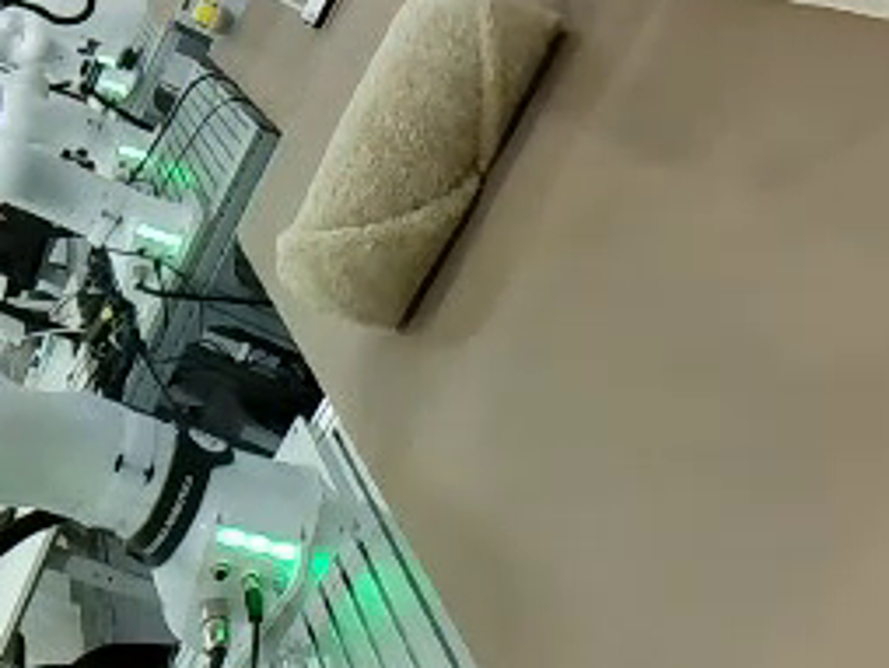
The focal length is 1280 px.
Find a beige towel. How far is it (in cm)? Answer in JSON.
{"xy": [449, 78], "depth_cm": 69.6}
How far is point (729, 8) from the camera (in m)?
0.56
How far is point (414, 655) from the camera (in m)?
0.89
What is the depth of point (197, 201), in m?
2.40
